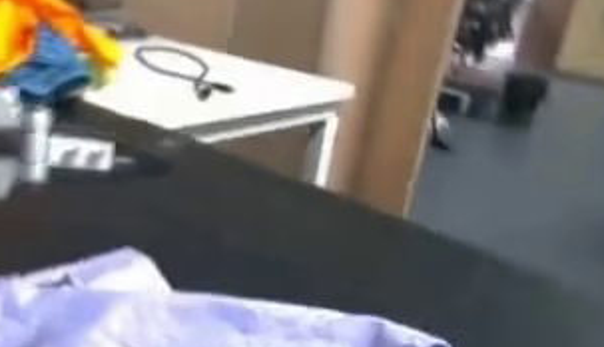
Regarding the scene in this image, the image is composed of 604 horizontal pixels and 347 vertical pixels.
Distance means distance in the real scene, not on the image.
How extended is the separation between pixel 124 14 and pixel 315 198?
2.261 m

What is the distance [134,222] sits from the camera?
1.896 feet

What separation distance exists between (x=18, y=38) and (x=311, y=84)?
621mm

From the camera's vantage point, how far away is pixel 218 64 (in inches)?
55.33

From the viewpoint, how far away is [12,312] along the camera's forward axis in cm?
31.5

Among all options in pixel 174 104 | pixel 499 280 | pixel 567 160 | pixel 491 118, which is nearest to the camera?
pixel 499 280

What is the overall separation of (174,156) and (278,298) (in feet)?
1.067

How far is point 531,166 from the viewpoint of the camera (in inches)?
162.59

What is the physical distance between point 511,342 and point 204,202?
1.003 ft

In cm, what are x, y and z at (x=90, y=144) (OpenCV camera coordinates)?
(-7.7, -1.1, 23.1)

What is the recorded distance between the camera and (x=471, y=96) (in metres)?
5.304

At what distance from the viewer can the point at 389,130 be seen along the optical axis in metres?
2.441

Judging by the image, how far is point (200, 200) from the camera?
65.3 centimetres

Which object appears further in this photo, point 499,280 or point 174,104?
point 174,104

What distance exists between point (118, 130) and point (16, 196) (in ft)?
0.830

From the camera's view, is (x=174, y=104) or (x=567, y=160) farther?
(x=567, y=160)

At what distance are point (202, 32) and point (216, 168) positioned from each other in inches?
74.55

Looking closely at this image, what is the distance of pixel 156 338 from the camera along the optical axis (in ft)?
1.003

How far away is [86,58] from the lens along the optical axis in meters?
0.991

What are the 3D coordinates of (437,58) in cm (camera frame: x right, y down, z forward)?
(40.8, -35.1, 220.4)

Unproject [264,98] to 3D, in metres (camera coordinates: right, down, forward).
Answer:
(-0.071, -0.130, 1.180)

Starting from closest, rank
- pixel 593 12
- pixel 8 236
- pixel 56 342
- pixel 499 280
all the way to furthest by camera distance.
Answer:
pixel 56 342
pixel 8 236
pixel 499 280
pixel 593 12
